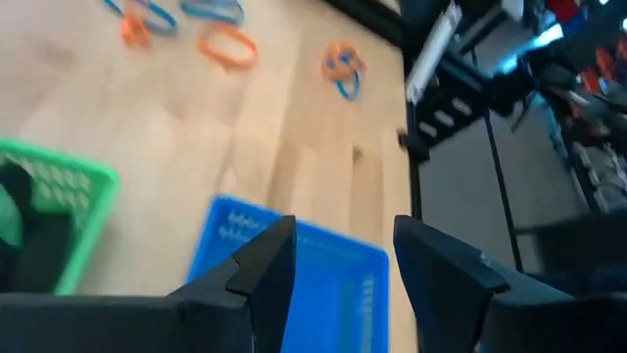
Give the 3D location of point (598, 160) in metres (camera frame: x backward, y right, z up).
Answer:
(-2.584, 2.321, 0.159)

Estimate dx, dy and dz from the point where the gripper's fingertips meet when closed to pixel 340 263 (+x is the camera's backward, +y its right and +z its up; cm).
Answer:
(-16.9, 1.1, -5.4)

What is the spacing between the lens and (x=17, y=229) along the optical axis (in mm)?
177

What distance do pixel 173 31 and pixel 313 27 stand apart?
200 mm

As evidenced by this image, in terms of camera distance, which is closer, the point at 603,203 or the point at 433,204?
the point at 433,204

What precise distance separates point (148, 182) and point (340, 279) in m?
0.184

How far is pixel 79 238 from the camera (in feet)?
0.633

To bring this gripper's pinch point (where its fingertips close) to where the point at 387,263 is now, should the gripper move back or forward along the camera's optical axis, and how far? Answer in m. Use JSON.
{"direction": "forward", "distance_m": 0.154}

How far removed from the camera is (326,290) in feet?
0.946

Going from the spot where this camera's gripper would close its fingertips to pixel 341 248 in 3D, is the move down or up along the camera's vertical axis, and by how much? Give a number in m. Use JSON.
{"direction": "down", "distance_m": 0.038}

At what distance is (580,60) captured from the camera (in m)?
0.540

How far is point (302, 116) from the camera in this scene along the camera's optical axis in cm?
36.6

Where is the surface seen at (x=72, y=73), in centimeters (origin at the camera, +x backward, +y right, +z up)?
(-25.7, -20.0, 8.7)

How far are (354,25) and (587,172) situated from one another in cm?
307.0

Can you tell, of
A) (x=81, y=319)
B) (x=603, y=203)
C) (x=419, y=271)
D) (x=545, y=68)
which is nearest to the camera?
(x=81, y=319)

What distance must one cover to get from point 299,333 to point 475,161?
2.149 meters

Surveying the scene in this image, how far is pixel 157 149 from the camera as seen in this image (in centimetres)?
26.6

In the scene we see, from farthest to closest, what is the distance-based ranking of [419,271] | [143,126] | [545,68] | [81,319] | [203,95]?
[545,68], [203,95], [143,126], [419,271], [81,319]

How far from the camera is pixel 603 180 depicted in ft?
8.187

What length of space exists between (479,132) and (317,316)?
2.406m

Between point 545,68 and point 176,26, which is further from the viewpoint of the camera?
point 545,68

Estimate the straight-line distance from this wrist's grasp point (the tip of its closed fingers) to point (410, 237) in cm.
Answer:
2.5

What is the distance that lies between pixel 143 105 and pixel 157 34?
3.46 inches

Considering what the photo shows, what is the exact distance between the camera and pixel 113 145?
0.819 ft

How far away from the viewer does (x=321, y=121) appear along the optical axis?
0.379 m

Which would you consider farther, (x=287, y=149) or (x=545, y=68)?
(x=545, y=68)

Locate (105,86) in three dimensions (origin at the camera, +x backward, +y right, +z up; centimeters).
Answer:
(-26.6, -17.8, 7.9)
